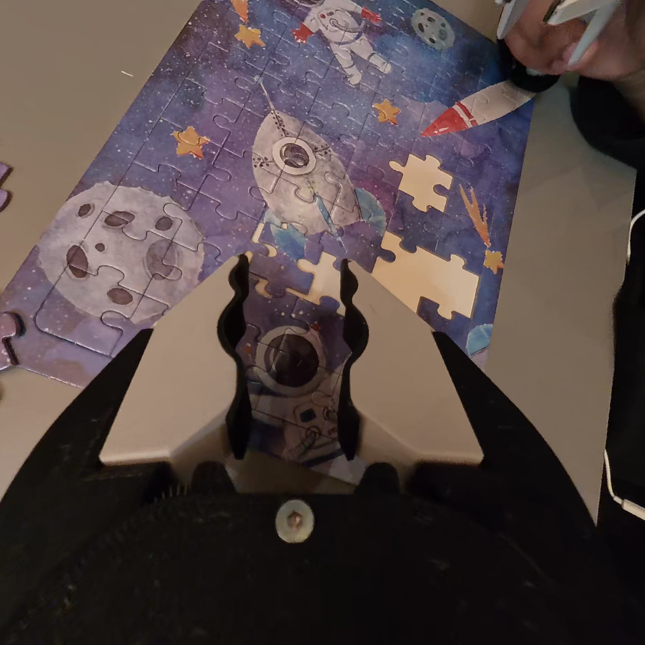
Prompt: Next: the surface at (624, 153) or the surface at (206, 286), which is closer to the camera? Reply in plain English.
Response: Looking at the surface at (624, 153) and the surface at (206, 286), the camera sits closer to the surface at (206, 286).

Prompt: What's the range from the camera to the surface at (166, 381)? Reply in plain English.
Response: The surface at (166, 381) lies at roughly 7.7 cm from the camera.

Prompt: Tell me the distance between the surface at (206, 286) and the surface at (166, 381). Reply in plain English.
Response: The vector from the surface at (206, 286) to the surface at (166, 381) has a length of 4.2 cm.

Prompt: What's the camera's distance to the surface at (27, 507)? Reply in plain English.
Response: The surface at (27, 507) appears at a camera distance of 5.4 cm.

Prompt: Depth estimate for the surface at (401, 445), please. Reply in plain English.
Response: The distance from the camera to the surface at (401, 445) is 6.8 cm.

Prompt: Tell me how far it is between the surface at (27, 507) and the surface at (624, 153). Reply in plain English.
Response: From the surface at (27, 507) to the surface at (624, 153) it is 35.3 cm.

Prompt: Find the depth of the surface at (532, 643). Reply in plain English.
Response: From the viewpoint of this photo, the surface at (532, 643) is 4.5 cm away.

